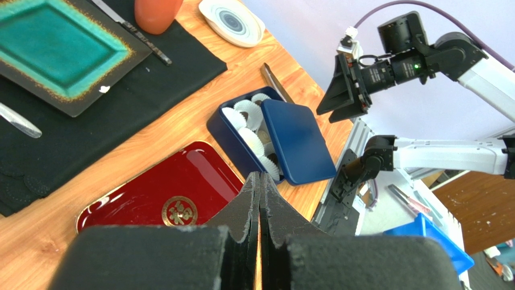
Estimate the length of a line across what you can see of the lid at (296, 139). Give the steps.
True span ≈ 18.5 cm
Edge pixels: (281, 100), (313, 181)
Span in pixels = √((313 - 281)² + (181 - 100)²) = 87 px
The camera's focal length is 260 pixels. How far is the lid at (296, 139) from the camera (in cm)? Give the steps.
Depth = focal length × true span / span in pixels = 260 × 18.5 / 87 = 55.3 cm
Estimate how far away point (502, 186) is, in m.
2.140
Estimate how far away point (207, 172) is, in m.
0.460
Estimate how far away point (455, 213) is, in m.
2.349
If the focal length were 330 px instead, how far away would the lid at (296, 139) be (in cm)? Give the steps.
Depth = focal length × true span / span in pixels = 330 × 18.5 / 87 = 70.2 cm
